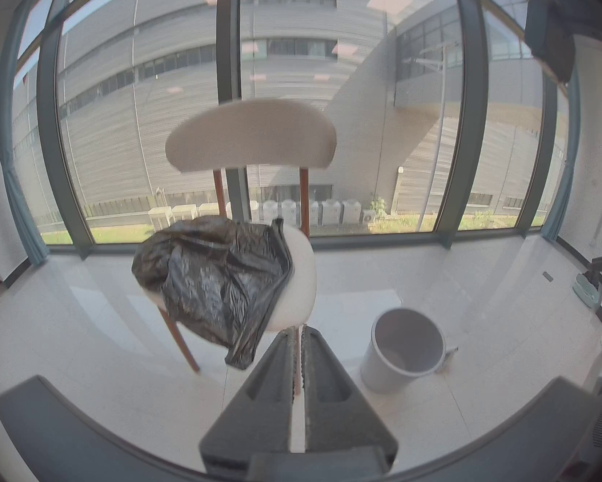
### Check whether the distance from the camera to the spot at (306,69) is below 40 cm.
No.

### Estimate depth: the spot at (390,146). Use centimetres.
97.2 cm.

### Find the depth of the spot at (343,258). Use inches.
45.2 in.

